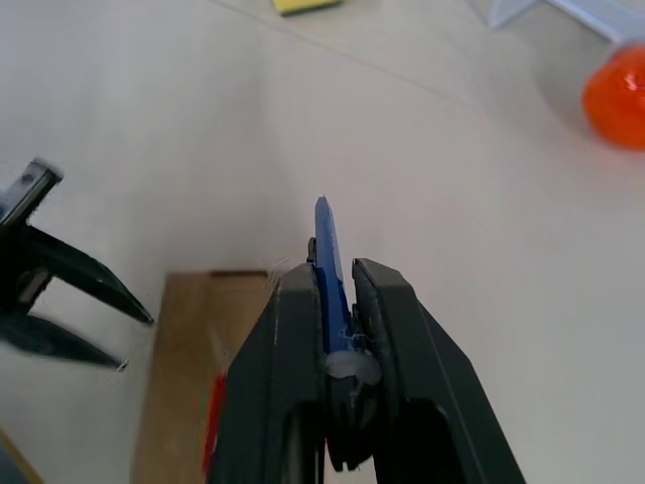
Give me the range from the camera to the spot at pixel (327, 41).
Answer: 0.355 m.
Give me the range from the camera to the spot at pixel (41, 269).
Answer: 0.189 m.
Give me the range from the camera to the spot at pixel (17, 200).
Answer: 0.177 m.
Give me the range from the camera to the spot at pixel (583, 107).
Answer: 0.296 m.
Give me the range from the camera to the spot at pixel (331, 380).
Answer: 0.062 m.
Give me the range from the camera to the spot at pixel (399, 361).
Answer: 0.061 m.
